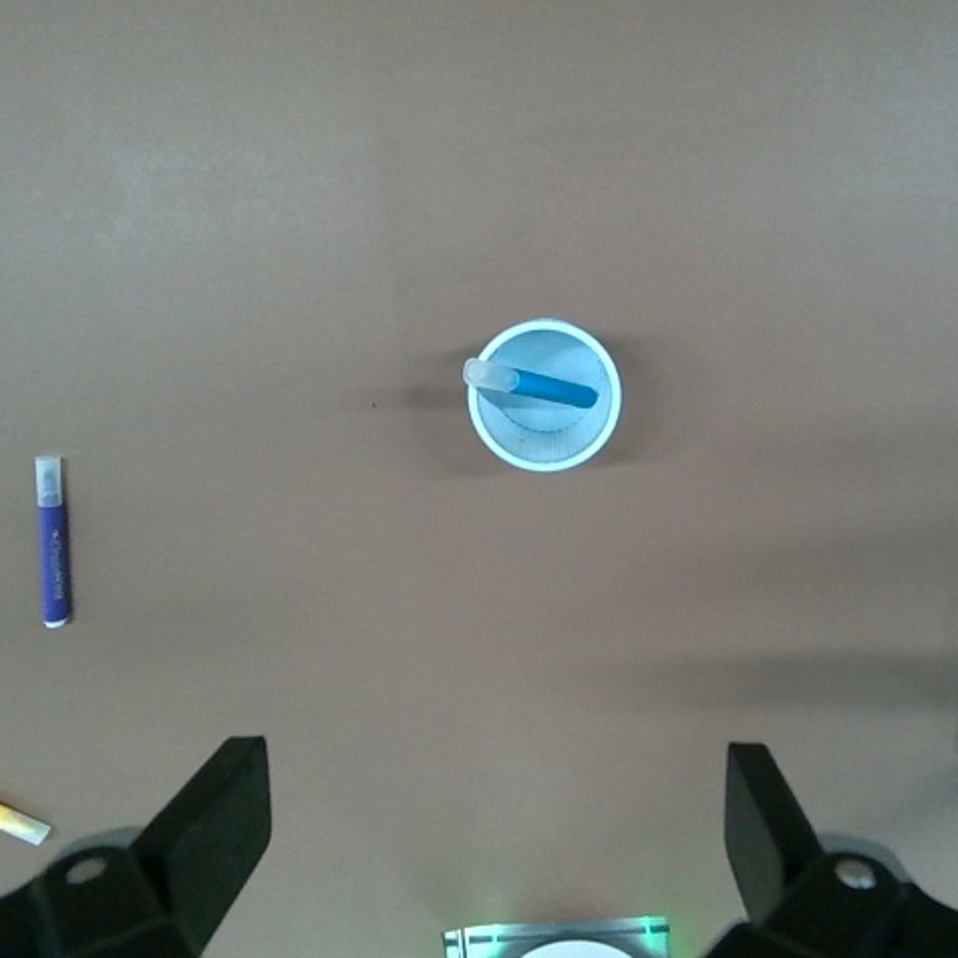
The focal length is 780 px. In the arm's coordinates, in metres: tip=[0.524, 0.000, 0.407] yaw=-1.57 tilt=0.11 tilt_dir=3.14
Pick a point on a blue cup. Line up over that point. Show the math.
Blue cup: pixel (544, 439)
Going straight down, the gripper lands at: (532, 459)
Gap right in the picture ≈ 0.007 m
Gap up in the picture ≈ 0.002 m
Picture right, in the arm's axes = (cos(yaw), sin(yaw)) = (cos(-1.57), sin(-1.57)) = (0.001, -1.000)
Picture up, in the arm's axes = (-sin(yaw), cos(yaw)) = (1.000, 0.001)
Move = gap right * picture right + gap up * picture up = 0.007 * (0.001, -1.000) + 0.002 * (1.000, 0.001) = (0.002, -0.007) m
Target = tip + move = (0.524, 0.000) + (0.002, -0.007) = (0.526, -0.007) m
Distance to move = sqrt(0.002^2 + (-0.007)^2) = 0.007 m
Lined up to begin with (within 0.02 m)? 0.007 < 0.02, so yes
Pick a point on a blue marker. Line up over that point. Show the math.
Blue marker: pixel (554, 385)
Going straight down, the gripper lands at: (532, 459)
Gap right in the picture ≈ 0.014 m
Gap up in the picture ≈ 0.042 m
Picture right, in the arm's axes = (cos(yaw), sin(yaw)) = (cos(-1.57), sin(-1.57)) = (0.001, -1.000)
Picture up, in the arm's axes = (-sin(yaw), cos(yaw)) = (1.000, 0.001)
Move = gap right * picture right + gap up * picture up = 0.014 * (0.001, -1.000) + 0.042 * (1.000, 0.001) = (0.042, -0.014) m
Target = tip + move = (0.524, 0.000) + (0.042, -0.014) = (0.566, -0.014) m
Distance to move = sqrt(0.042^2 + (-0.014)^2) = 0.044 m
Lined up to begin with (within 0.02 m)? 0.044 >= 0.02, so no
